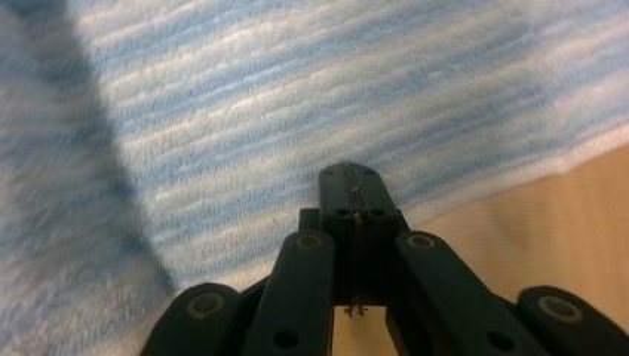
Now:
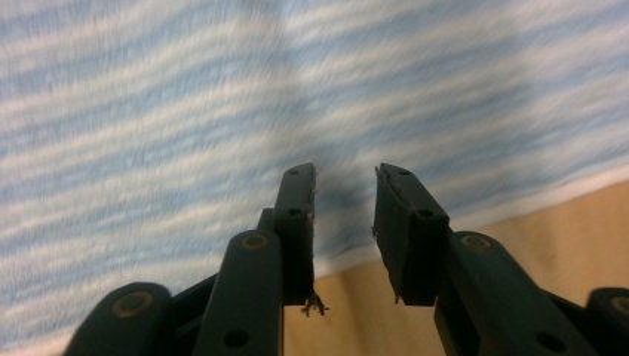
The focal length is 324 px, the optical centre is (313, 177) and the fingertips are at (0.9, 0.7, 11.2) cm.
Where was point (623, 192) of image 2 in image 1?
[625, 157]
